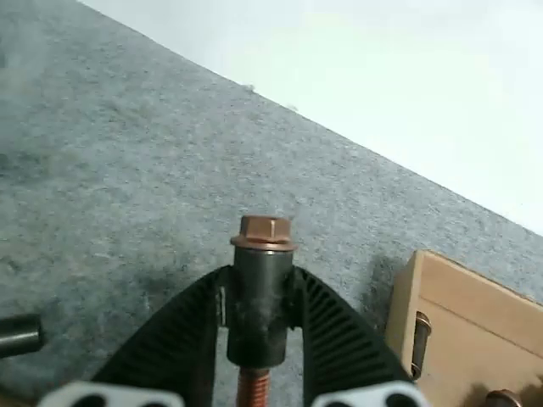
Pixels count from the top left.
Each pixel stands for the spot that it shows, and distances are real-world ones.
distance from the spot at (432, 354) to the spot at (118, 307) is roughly 200mm
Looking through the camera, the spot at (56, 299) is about 210mm away.
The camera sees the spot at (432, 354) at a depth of 255mm.
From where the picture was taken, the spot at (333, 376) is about 83mm away.
